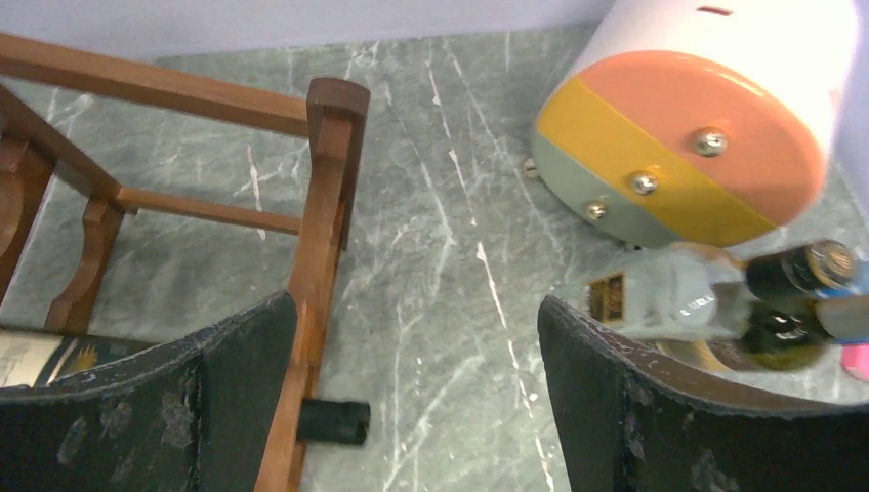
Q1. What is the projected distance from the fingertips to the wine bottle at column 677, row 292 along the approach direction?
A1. 3.9 inches

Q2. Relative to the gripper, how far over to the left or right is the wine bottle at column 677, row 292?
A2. right 7.2 inches

